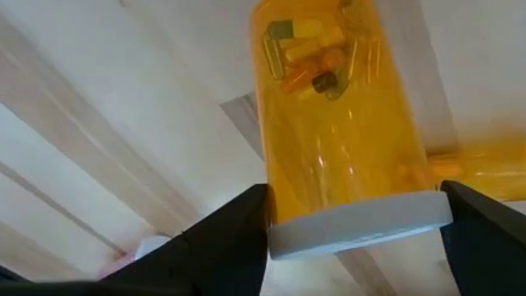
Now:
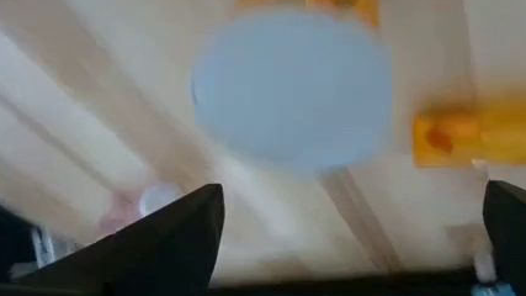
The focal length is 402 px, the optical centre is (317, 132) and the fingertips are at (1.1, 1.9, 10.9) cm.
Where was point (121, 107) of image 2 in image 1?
[114, 164]
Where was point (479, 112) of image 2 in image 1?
[461, 154]
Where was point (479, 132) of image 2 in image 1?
[461, 172]
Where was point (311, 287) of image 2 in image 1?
out of view
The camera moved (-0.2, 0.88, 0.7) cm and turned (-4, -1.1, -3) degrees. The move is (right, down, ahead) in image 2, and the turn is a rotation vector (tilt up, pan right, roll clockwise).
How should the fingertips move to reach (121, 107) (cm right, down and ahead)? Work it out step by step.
In image 1: (114, 164)
Lens distortion: small
Corrected for the turn = (114, 164) rotated by (4, 1.1, 3) degrees = (123, 125)
Parallax in y = 125 - 107 = 18 px
Pixels from centre = 125 - 132 = -7 px
Depth = (focal length * move down - pixels from centre * move ahead) / parallax = (402 * 0.88 - (-7) * 0.7) / 18 = (353.76 - (-4.9)) / 18 = 358.66 / 18 = 19.9 cm
Right of the camera = (x - centre x) * depth / focal length = (121 - 317) * 19.9 / 402 = -9.7 cm
Down from the camera = (y - centre y) * depth / focal length = (107 - 132) * 19.9 / 402 = -1.2 cm
From the fingertips = (right, down, depth) - fingertips = (-9.7, -1.2, 19.9) - (1.1, 1.9, 10.9) = (-10.8, -3.1, 9.0) cm
Between the fingers? no
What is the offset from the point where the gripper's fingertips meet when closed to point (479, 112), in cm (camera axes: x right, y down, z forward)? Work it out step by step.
In image 1: (461, 154)
Lens distortion: small
Corrected for the turn = (461, 154) rotated by (4, 1.1, 3) degrees = (469, 134)
Parallax in y = 134 - 112 = 22 px
Pixels from centre = 134 - 132 = 2 px
Depth = (focal length * move down - pixels from centre * move ahead) / parallax = (402 * 0.88 - 2 * 0.7) / 22 = (353.76 - 1.4) / 22 = 352.36 / 22 = 16.0 cm
Right of the camera = (x - centre x) * depth / focal length = (479 - 317) * 16.0 / 402 = 6.4 cm
Down from the camera = (y - centre y) * depth / focal length = (112 - 132) * 16.0 / 402 = -0.8 cm
From the fingertips = (right, down, depth) - fingertips = (6.4, -0.8, 16.0) - (1.1, 1.9, 10.9) = (5.3, -2.7, 5.1) cm
Between the fingers? no
